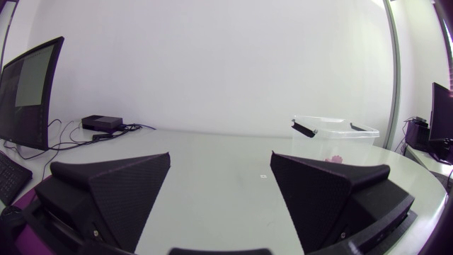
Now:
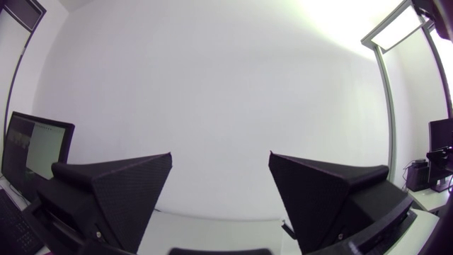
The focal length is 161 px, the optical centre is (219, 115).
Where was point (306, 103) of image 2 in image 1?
[309, 19]
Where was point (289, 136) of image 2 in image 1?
[293, 47]
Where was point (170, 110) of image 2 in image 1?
[166, 20]
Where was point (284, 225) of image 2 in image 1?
[294, 124]
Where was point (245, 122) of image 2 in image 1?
[246, 28]
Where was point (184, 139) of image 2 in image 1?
[181, 46]
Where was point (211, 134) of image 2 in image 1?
[210, 39]
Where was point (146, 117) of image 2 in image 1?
[141, 30]
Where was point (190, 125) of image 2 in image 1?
[187, 31]
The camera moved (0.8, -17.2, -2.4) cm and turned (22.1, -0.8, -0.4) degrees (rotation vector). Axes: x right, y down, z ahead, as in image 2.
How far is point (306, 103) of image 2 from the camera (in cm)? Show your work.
Match in image 1: (309, 19)
Lens distortion: too large to triangulate
Depth by eye ≈ 86.3 cm
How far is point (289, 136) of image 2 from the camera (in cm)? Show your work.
Match in image 1: (293, 47)
Lens distortion: too large to triangulate
Depth by eye ≈ 83.0 cm
